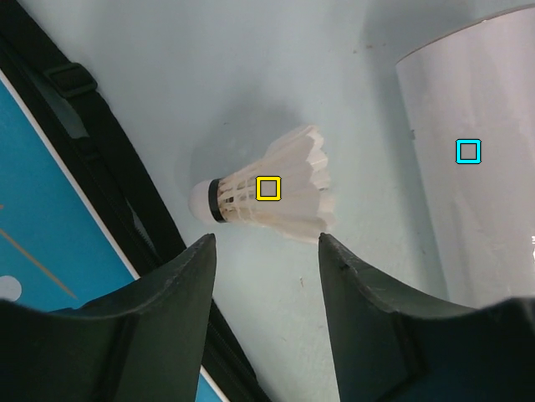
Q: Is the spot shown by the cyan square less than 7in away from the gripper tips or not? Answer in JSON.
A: {"estimate": true}
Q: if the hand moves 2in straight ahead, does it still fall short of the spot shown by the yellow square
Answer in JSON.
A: {"estimate": false}
